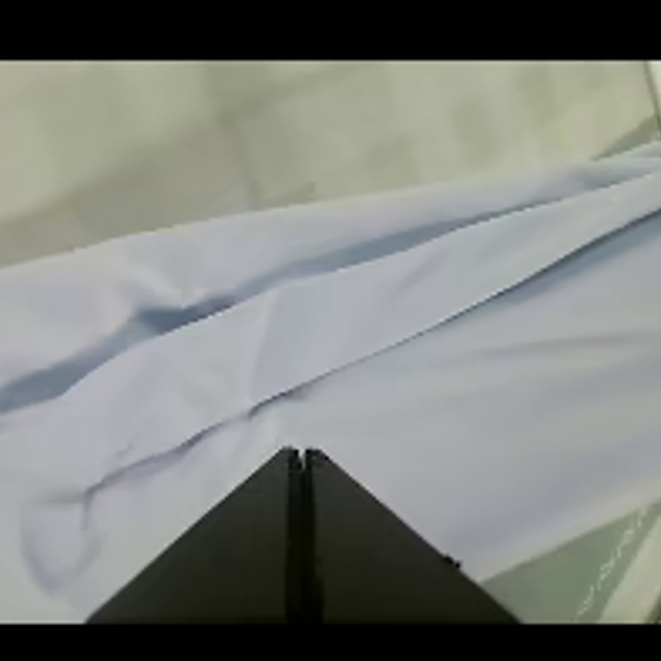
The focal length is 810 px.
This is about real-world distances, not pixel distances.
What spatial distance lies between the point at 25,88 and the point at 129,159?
4.5 cm

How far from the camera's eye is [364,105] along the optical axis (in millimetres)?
409

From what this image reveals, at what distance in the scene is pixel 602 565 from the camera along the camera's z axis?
1.715 feet

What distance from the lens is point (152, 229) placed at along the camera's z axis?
318 mm

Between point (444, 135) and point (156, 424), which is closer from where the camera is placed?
point (156, 424)

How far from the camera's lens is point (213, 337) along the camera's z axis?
32.6 cm

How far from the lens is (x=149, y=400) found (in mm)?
306

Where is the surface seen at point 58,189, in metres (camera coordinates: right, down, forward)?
(-0.099, -0.051, 0.293)

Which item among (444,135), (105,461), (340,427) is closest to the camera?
(105,461)

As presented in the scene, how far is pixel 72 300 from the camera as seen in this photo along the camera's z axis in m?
0.291

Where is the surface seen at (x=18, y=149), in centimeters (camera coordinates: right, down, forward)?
(-11.0, -6.4, 28.5)

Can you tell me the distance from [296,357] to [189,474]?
70 mm

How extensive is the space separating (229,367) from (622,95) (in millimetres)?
417

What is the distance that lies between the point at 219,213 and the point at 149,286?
50 millimetres

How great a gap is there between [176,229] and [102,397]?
0.075 meters

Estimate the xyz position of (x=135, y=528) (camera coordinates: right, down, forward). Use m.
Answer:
(-0.073, 0.074, 0.299)

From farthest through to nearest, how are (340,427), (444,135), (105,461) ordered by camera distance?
(444,135) > (340,427) > (105,461)

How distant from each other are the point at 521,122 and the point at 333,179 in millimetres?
174

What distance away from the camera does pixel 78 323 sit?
0.956 ft

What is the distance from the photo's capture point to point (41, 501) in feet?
0.905

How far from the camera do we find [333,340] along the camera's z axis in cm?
36.2

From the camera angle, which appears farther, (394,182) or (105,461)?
(394,182)

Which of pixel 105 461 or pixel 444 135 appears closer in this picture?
pixel 105 461
